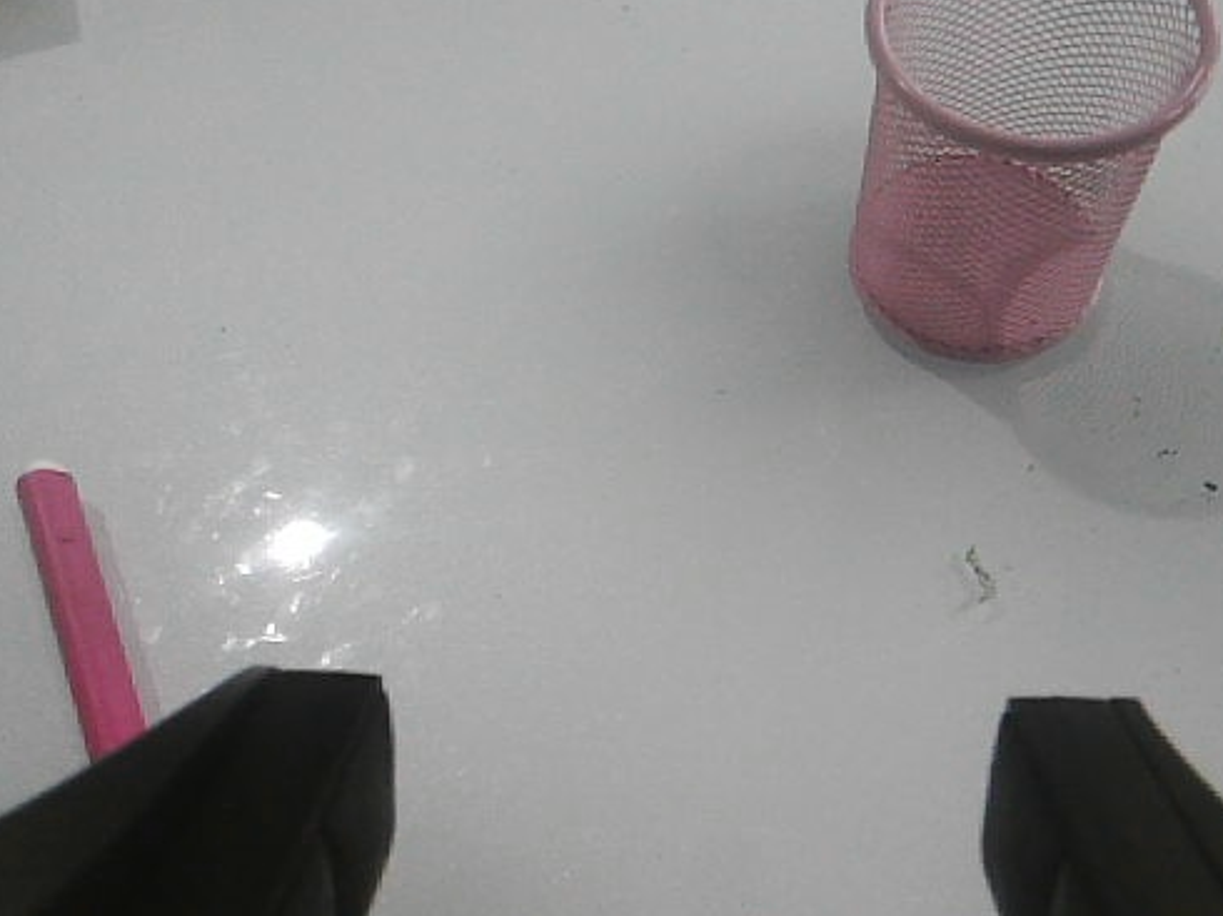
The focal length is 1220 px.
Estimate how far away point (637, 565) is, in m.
0.355
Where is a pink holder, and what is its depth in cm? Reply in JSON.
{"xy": [1037, 68], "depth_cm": 36.0}
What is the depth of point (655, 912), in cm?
31.1
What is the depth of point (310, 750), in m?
0.097
